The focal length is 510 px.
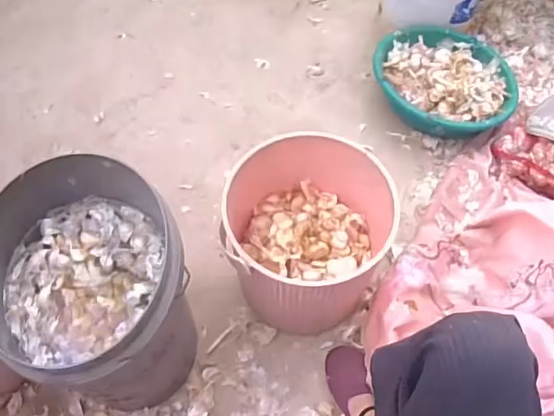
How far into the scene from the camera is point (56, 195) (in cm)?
66.6

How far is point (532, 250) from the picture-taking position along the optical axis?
2.562 ft

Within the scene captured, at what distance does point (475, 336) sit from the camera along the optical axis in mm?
346

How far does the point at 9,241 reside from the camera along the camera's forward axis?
24.77 inches

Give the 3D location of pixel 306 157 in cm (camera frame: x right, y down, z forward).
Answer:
(4.9, -8.4, 83.8)

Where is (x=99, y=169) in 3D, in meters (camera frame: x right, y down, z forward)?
(-0.250, -0.051, 0.671)

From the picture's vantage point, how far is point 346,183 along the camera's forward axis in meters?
0.86

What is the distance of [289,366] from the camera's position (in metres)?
0.80

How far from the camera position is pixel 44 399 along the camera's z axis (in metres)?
0.73

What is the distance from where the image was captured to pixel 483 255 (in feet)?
2.85

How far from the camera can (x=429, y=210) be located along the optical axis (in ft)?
3.13
